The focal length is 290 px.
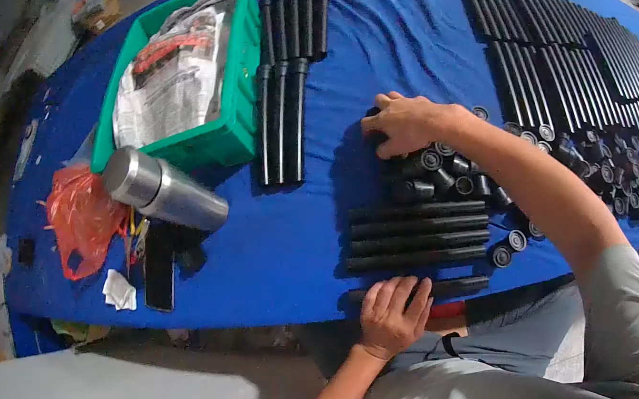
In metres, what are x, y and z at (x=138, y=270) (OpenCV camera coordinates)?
(-0.354, 0.124, 0.470)

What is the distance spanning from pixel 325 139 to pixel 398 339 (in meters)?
0.338

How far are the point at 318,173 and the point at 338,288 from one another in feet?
0.608

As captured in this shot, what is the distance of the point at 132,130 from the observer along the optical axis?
1.512 ft

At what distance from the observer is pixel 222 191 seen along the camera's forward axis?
1.557ft

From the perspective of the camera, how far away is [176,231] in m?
0.481

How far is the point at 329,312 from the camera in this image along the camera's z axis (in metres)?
0.431

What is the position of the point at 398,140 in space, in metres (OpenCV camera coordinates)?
(0.103, -0.081, 0.376)

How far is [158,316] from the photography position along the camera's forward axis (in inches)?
17.96

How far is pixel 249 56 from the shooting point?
1.677 ft

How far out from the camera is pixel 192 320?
1.473ft

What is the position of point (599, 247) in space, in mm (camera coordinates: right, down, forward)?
(254, 39, 172)

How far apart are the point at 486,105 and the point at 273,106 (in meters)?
0.392

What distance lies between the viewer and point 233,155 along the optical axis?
1.523 ft

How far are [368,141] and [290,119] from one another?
5.53 inches

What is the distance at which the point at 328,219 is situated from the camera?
18.02 inches
